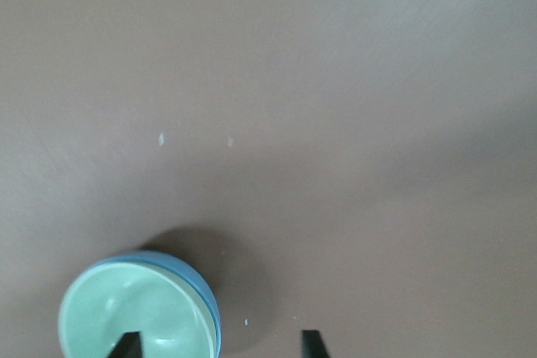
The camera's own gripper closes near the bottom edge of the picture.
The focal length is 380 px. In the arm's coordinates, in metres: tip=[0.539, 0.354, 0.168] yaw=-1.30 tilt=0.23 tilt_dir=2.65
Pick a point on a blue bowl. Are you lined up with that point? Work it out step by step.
Blue bowl: pixel (199, 281)
Going straight down, the gripper lands at: (263, 223)
Error right in the picture: about -0.048 m
Error up in the picture: about -0.037 m
Picture right, in the arm's axes = (cos(yaw), sin(yaw)) = (cos(-1.30), sin(-1.30)) = (0.267, -0.964)
Picture up, in the arm's axes = (-sin(yaw), cos(yaw)) = (0.964, 0.267)
Move = error right * picture right + error up * picture up = -0.048 * (0.267, -0.964) + (-0.037) * (0.964, 0.267) = (-0.048, 0.036) m
New position = tip + move = (0.539, 0.354) + (-0.048, 0.036) = (0.491, 0.390) m
Length of the move = sqrt((-0.048)^2 + 0.036^2) = 0.060 m
Lined up (within 0.02 m)? 0.060 >= 0.02, so no
